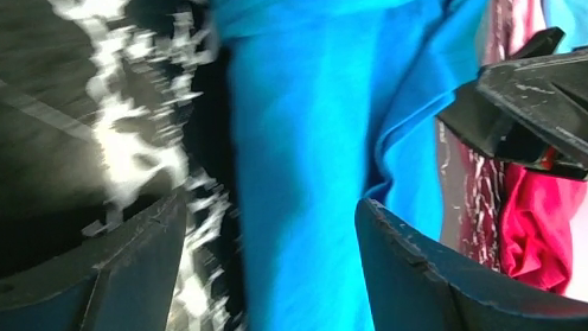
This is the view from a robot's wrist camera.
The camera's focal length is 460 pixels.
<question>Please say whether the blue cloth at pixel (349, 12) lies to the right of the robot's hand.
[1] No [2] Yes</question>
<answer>[2]</answer>
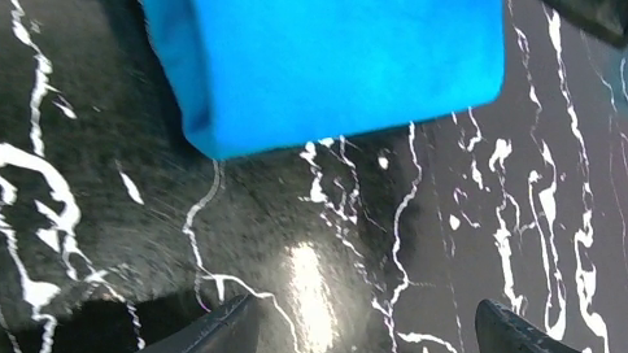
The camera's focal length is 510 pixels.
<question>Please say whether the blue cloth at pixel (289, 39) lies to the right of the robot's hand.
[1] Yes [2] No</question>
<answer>[2]</answer>
